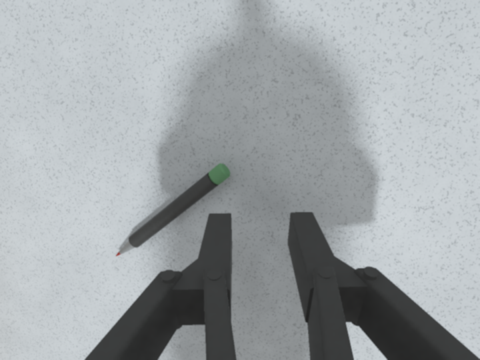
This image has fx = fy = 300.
the pen offset from gripper (L/R) - 4.1 cm to the left.
pixel (152, 35) lateral side relative to the gripper - Left.
side offset from the jaws to pixel (25, 99) - 12.8 cm to the left.
